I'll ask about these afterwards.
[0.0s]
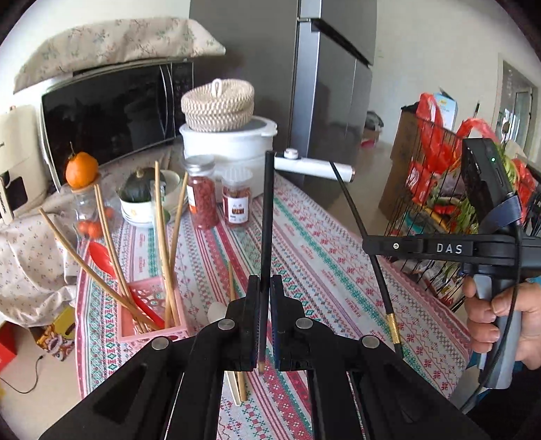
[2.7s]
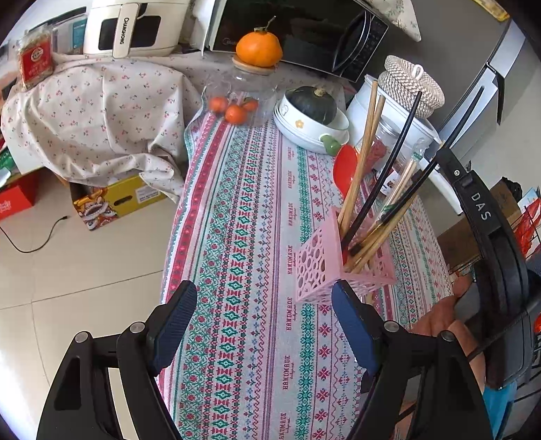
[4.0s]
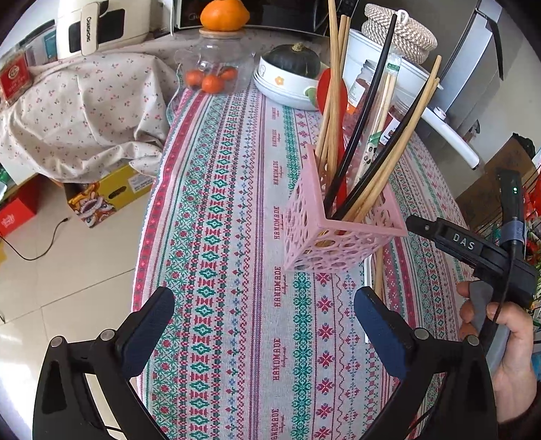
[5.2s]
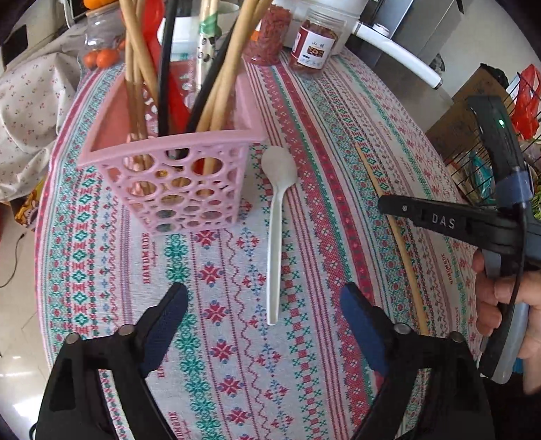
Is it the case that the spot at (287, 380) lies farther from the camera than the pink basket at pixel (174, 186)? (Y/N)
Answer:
Y
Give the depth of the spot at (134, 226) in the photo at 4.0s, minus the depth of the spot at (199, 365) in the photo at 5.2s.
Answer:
38.7 centimeters
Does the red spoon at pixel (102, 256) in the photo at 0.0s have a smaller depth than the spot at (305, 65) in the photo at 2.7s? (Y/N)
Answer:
Y
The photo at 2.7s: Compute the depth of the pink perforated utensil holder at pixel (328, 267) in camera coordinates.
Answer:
19.0 centimeters
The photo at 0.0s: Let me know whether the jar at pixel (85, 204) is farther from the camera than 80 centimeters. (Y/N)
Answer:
N
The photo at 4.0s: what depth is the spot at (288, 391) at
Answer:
14.8 centimeters
